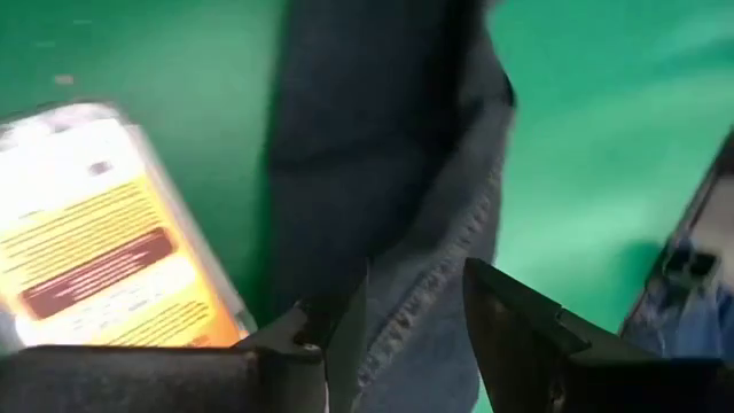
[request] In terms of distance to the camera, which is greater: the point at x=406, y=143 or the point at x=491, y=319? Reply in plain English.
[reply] Of the point at x=406, y=143 and the point at x=491, y=319, the one with the larger depth is the point at x=406, y=143.
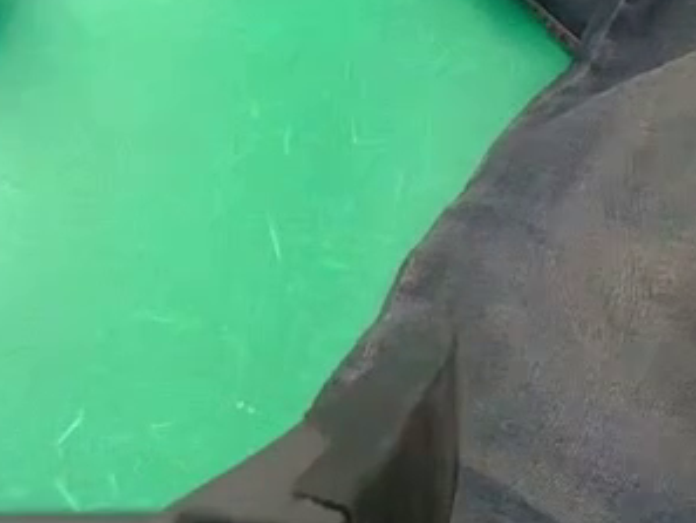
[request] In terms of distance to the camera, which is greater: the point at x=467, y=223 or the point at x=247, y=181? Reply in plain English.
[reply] Of the point at x=467, y=223 and the point at x=247, y=181, the one with the larger depth is the point at x=247, y=181.
